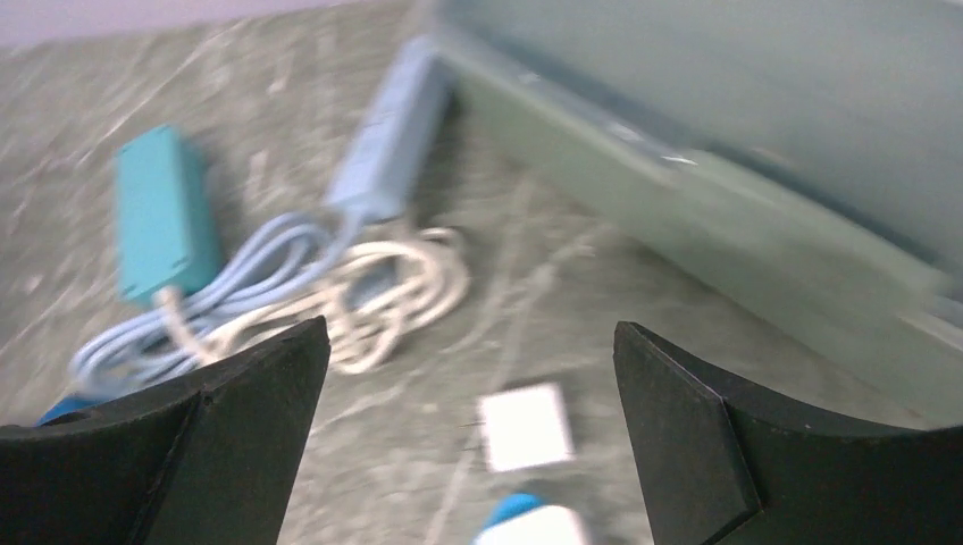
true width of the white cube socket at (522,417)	5 cm.
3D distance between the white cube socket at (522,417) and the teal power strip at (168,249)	25 cm.
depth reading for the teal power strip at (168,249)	32 cm.
